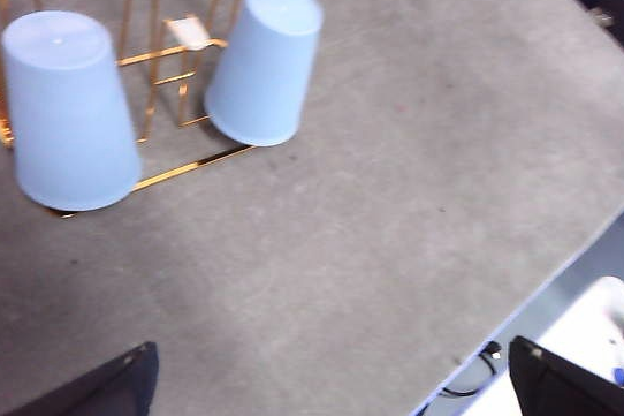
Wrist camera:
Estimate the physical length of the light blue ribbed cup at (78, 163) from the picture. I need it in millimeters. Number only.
127
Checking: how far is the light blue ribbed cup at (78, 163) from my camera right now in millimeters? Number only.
340
